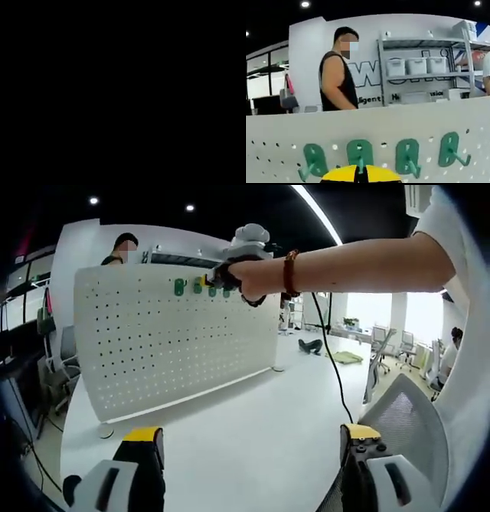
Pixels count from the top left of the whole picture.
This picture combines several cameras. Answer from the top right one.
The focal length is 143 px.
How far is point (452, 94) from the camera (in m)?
1.981
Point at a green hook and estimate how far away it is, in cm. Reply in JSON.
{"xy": [359, 154], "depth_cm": 13.9}
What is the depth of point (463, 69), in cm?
199.5
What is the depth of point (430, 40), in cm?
189.0
